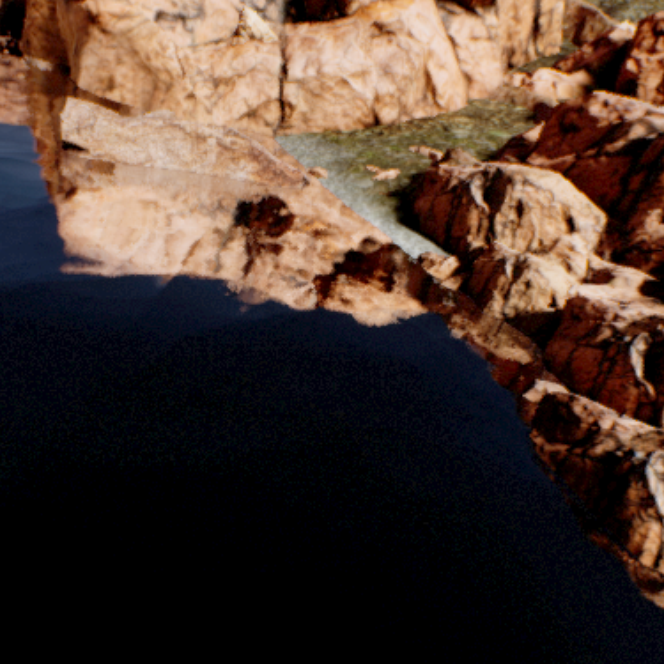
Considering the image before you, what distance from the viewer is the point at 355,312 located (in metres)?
19.8

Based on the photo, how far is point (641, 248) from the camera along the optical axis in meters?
24.0

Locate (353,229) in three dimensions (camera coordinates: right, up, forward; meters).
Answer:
(0.90, 4.86, 27.90)

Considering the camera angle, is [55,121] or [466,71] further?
[466,71]

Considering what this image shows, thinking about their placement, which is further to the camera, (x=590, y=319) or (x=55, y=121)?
(x=55, y=121)

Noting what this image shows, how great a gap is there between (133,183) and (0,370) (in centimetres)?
1514

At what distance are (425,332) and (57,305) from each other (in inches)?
464

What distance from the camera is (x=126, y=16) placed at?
124ft

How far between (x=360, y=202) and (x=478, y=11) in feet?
98.0

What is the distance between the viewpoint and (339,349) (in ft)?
56.3

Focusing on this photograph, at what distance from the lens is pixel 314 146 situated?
130ft

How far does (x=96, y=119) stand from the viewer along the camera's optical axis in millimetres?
26543

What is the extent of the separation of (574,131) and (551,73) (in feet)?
85.5

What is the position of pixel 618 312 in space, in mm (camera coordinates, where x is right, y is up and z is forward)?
(9139, 545, 19274)

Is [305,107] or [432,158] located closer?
[432,158]

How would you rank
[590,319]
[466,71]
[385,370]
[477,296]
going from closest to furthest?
[385,370]
[590,319]
[477,296]
[466,71]

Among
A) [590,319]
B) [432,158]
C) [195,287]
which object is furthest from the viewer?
[432,158]

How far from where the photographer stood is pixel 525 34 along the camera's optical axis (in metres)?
55.9

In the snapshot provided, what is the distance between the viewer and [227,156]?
29.7 metres

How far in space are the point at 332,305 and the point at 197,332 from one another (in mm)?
5577

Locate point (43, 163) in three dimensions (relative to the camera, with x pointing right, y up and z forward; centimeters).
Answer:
(-1257, 725, 2407)

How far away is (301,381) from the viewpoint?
1508 cm

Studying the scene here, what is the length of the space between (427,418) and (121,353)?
815cm
